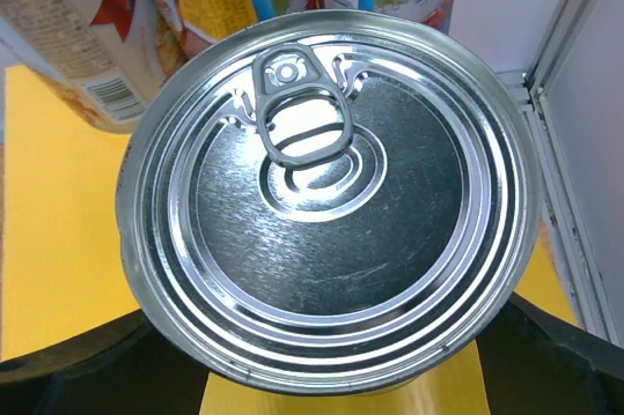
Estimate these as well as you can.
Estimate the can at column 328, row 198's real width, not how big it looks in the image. The can at column 328, row 198 is roughly 8.1 cm across.
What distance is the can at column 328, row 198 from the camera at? In camera coordinates, the can at column 328, row 198 has a depth of 8.9 cm.
